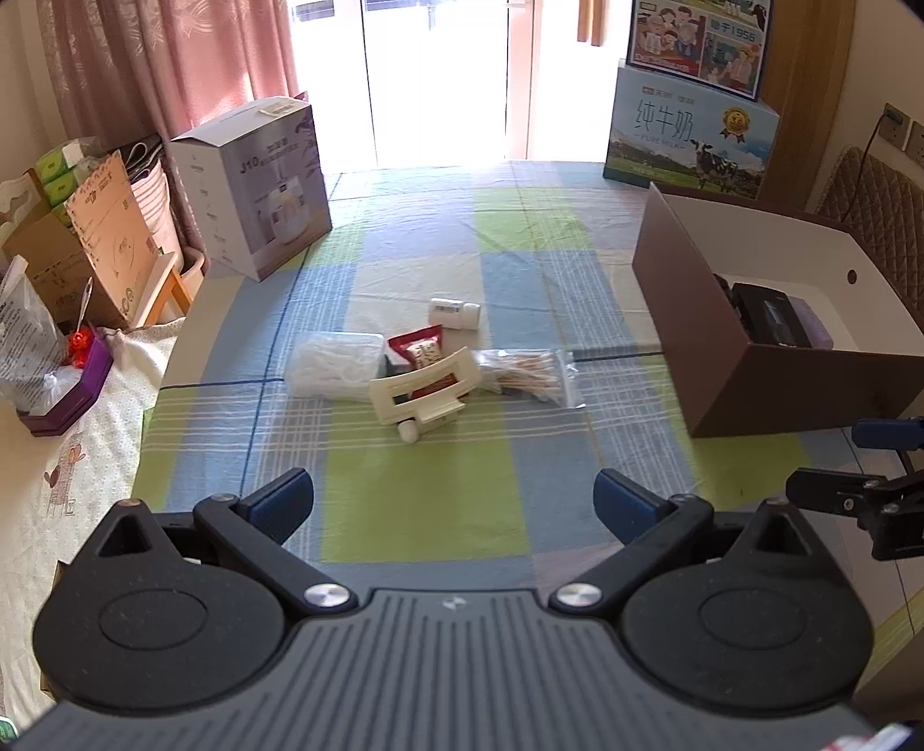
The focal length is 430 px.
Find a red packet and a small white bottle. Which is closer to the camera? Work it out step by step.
Red packet: at (421, 354), depth ≈ 36.0 cm
Small white bottle: at (454, 313), depth ≈ 39.6 cm
Depths: 36.0 < 39.6
Closer: red packet
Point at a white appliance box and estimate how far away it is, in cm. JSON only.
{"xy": [253, 185], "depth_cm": 39.5}
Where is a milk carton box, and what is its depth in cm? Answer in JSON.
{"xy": [690, 138], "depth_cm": 52.3}
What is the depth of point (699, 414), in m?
0.31
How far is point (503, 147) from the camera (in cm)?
162.4
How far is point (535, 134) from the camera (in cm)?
155.5
